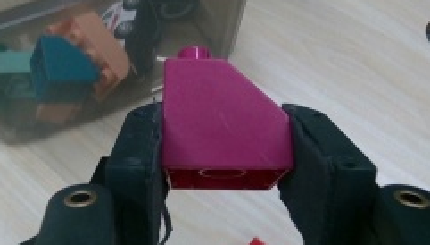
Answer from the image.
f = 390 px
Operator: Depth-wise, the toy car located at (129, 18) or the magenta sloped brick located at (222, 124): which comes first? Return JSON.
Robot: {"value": "magenta sloped brick"}
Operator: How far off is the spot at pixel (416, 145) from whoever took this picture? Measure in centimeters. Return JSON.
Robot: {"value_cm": 28.4}
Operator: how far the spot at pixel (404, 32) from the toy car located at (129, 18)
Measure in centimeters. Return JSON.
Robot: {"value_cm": 24.3}
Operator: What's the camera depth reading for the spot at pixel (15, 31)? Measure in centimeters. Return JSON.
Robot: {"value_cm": 16.2}
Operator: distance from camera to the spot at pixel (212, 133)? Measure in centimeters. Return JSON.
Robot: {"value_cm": 8.7}
